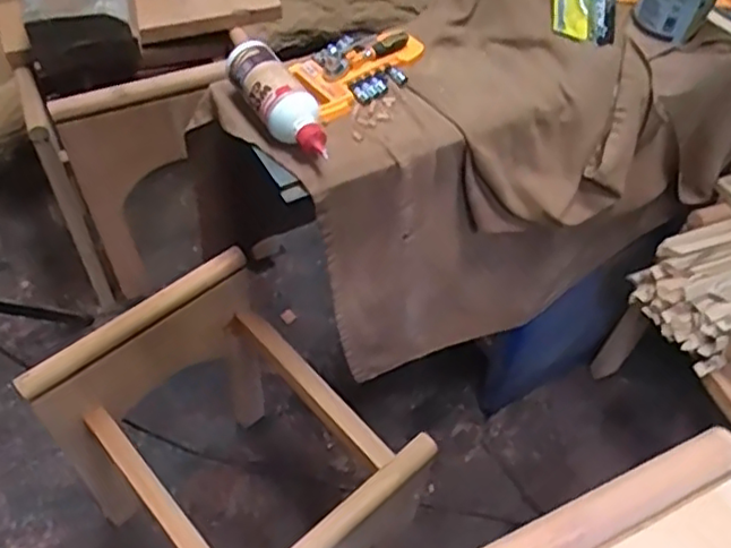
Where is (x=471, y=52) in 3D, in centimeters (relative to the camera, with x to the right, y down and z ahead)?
(16.8, -35.2, 112.2)

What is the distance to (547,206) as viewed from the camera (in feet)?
3.76

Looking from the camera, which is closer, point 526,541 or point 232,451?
point 526,541

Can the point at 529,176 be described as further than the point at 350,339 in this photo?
No

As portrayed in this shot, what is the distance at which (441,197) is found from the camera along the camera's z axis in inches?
42.42

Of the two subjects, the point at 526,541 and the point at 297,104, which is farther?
the point at 297,104

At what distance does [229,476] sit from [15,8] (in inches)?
42.44

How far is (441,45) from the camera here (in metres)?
1.13

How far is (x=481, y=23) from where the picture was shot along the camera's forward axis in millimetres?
1135

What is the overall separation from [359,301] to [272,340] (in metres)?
0.22

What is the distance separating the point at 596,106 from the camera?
1.10 metres

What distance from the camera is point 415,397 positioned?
1.68 m

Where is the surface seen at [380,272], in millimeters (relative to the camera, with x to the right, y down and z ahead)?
(25, -3, 1153)

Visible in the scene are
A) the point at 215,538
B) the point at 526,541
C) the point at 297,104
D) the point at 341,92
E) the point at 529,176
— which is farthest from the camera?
the point at 215,538

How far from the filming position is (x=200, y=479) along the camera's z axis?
59.18 inches

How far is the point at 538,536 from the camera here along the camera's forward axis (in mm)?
490

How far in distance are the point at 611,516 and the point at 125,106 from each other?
1.16m

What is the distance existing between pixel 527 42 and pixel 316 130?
42.6 cm

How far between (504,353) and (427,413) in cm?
25.9

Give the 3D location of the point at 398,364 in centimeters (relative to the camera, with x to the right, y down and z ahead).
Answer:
(6.7, 18.2, 142.5)

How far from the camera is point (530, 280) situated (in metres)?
1.32

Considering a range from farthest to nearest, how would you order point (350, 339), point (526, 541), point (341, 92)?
1. point (350, 339)
2. point (341, 92)
3. point (526, 541)

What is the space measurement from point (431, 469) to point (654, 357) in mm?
581
